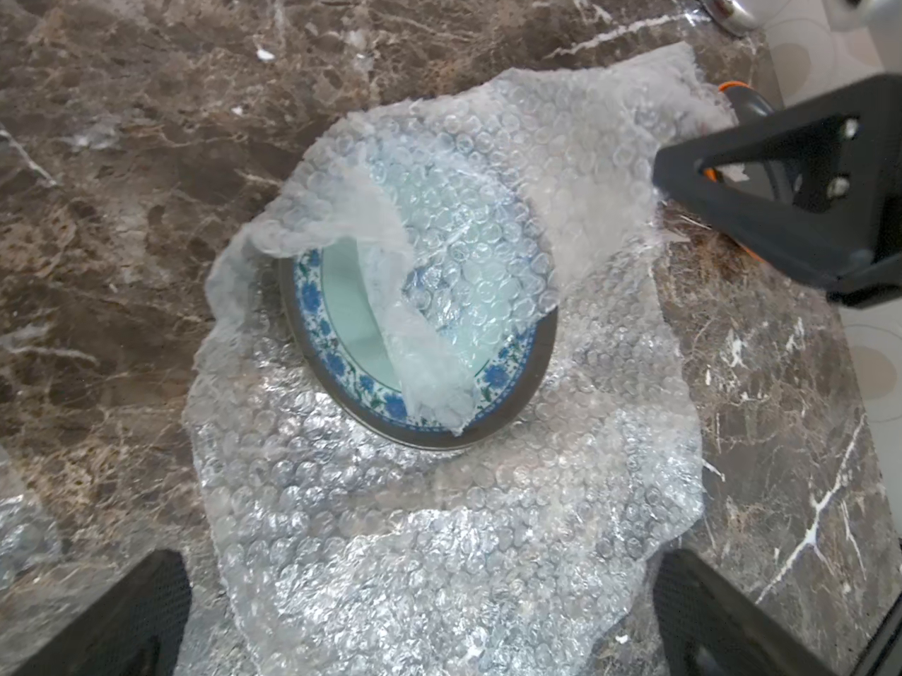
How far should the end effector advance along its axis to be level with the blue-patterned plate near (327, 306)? 0.129 m
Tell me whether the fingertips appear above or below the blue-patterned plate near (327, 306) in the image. below
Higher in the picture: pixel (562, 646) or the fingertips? the fingertips
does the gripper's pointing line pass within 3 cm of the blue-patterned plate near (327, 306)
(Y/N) N
